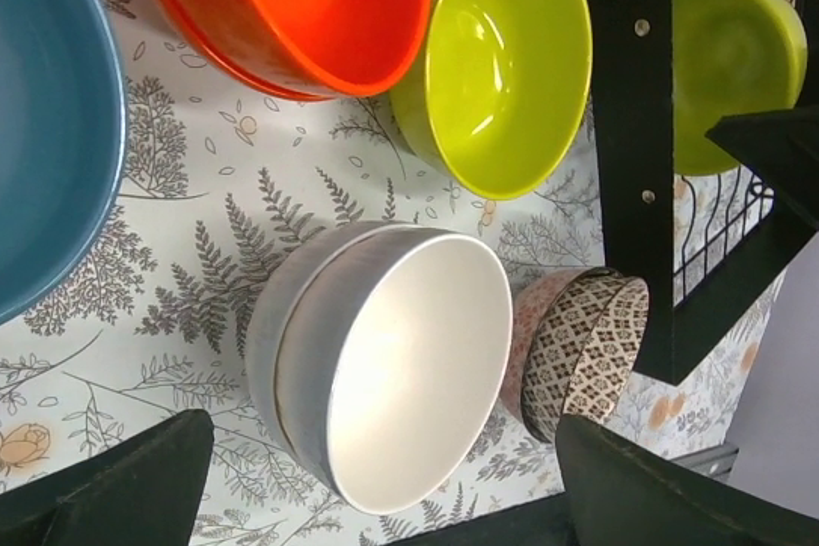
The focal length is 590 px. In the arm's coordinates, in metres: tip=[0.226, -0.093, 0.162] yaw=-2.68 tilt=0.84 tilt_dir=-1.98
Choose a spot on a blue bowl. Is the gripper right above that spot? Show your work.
Blue bowl: pixel (18, 67)
Where the gripper would land: (167, 296)
Offset right in the picture ≈ -0.048 m
Offset up in the picture ≈ 0.084 m
Picture right, in the arm's axes = (cos(yaw), sin(yaw)) = (cos(-2.68), sin(-2.68)) = (-0.895, -0.445)
Picture up, in the arm's axes = (-sin(yaw), cos(yaw)) = (0.445, -0.895)
Move = offset right × picture right + offset up × picture up = -0.048 × (-0.895, -0.445) + 0.084 × (0.445, -0.895) = (0.080, -0.054) m
Goal = tip + move = (0.226, -0.093) + (0.080, -0.054) = (0.306, -0.147) m
Distance to move = √(0.080² + (-0.054)²) = 0.097 m
Lined up (within 0.02 m)? 0.097 ≥ 0.02, so no
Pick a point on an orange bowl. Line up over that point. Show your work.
Orange bowl: pixel (344, 55)
Where the gripper would land: (167, 296)
Offset right in the picture ≈ 0.053 m
Offset up in the picture ≈ 0.092 m
Picture right, in the arm's axes = (cos(yaw), sin(yaw)) = (cos(-2.68), sin(-2.68)) = (-0.895, -0.445)
Picture up, in the arm's axes = (-sin(yaw), cos(yaw)) = (0.445, -0.895)
Move = offset right × picture right + offset up × picture up = 0.053 × (-0.895, -0.445) + 0.092 × (0.445, -0.895) = (-0.006, -0.106) m
Goal = tip + move = (0.226, -0.093) + (-0.006, -0.106) = (0.220, -0.199) m
Distance to move = √((-0.006)² + (-0.106)²) = 0.106 m
Lined up already (within 0.02 m)? 0.106 ≥ 0.02, so no
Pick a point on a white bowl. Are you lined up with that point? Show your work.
White bowl: pixel (394, 346)
Where the gripper would land: (167, 296)
Offset right in the picture ≈ 0.091 m
Offset up in the picture ≈ -0.033 m
Picture right, in the arm's axes = (cos(yaw), sin(yaw)) = (cos(-2.68), sin(-2.68)) = (-0.895, -0.445)
Picture up, in the arm's axes = (-sin(yaw), cos(yaw)) = (0.445, -0.895)
Move = offset right × picture right + offset up × picture up = 0.091 × (-0.895, -0.445) + (-0.033) × (0.445, -0.895) = (-0.096, -0.011) m
Goal = tip + move = (0.226, -0.093) + (-0.096, -0.011) = (0.130, -0.104) m
Distance to move = √((-0.096)² + (-0.011)²) = 0.097 m
Lined up (within 0.02 m)? 0.097 ≥ 0.02, so no
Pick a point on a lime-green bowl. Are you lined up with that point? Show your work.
Lime-green bowl: pixel (492, 97)
Where the gripper would land: (167, 296)
Offset right in the picture ≈ 0.179 m
Offset up in the picture ≈ 0.081 m
Picture right, in the arm's axes = (cos(yaw), sin(yaw)) = (cos(-2.68), sin(-2.68)) = (-0.895, -0.445)
Picture up, in the arm's axes = (-sin(yaw), cos(yaw)) = (0.445, -0.895)
Move = offset right × picture right + offset up × picture up = 0.179 × (-0.895, -0.445) + 0.081 × (0.445, -0.895) = (-0.124, -0.152) m
Goal = tip + move = (0.226, -0.093) + (-0.124, -0.152) = (0.102, -0.245) m
Distance to move = √((-0.124)² + (-0.152)²) = 0.196 m
Lined up (within 0.02 m)? 0.196 ≥ 0.02, so no
